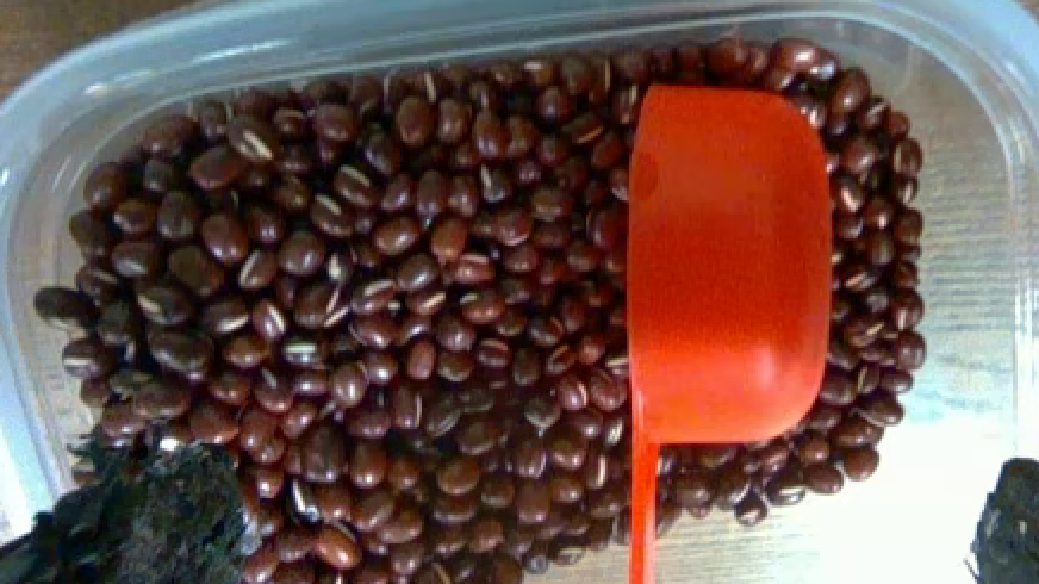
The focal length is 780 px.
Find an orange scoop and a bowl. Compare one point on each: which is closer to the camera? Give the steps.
Orange scoop: pixel (728, 165), depth: about 10.8 cm
Bowl: pixel (849, 568), depth: about 19.7 cm
Compare the depths: 10.8 < 19.7
Answer: orange scoop
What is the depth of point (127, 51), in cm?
9.9
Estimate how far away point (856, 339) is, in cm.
14.1
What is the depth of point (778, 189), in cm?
10.8
